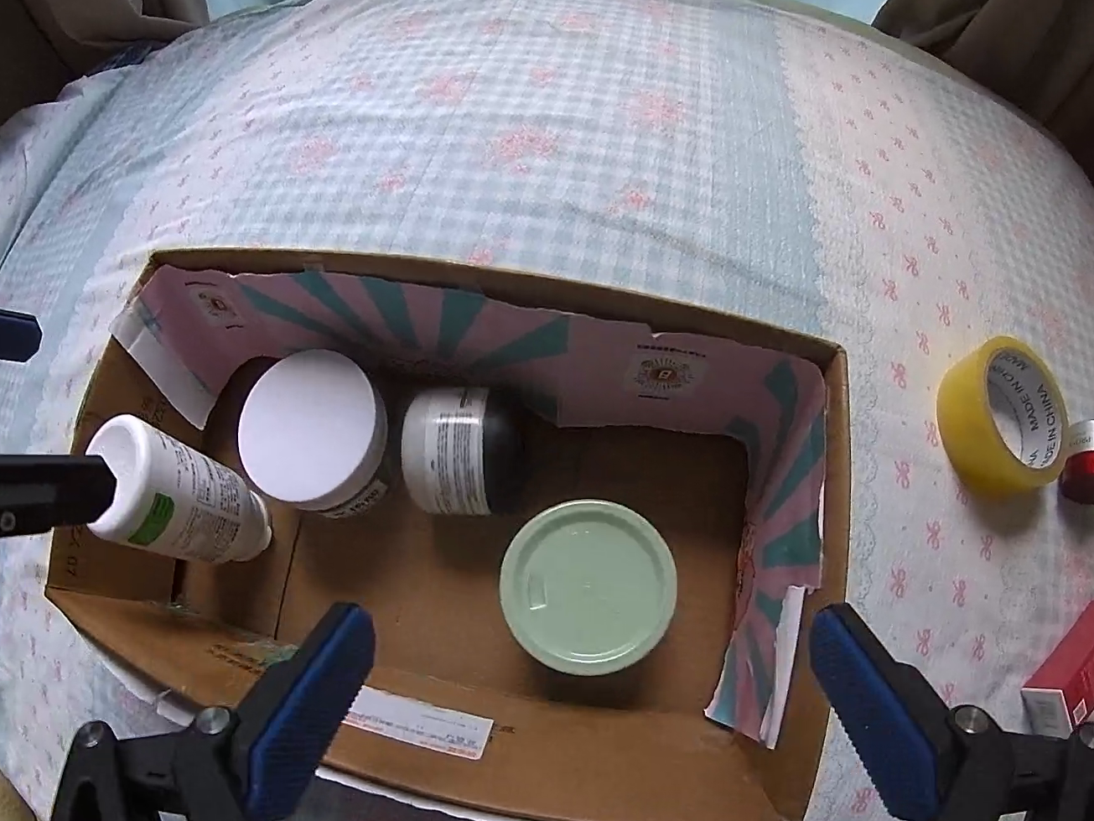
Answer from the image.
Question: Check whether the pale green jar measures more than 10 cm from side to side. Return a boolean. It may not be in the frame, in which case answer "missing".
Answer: False

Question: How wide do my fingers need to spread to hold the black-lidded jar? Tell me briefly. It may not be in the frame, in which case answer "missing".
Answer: roughly 5.0 cm

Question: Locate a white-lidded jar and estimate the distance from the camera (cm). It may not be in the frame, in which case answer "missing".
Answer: (312, 426), 19.6 cm

